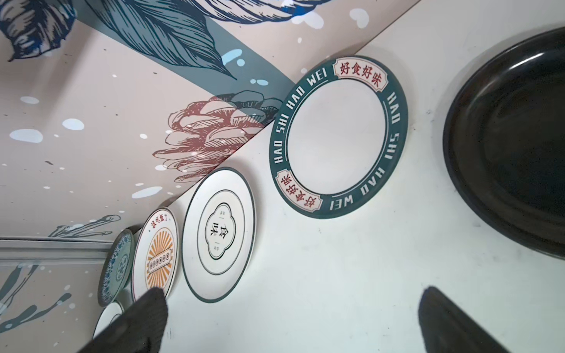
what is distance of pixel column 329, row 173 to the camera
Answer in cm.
30.6 cm
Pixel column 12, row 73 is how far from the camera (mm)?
282 mm
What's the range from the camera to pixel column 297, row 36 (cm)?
30.0 cm
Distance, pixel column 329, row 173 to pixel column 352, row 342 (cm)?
15.7 cm
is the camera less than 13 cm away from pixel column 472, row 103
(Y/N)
N
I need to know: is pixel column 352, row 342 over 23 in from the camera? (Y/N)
N
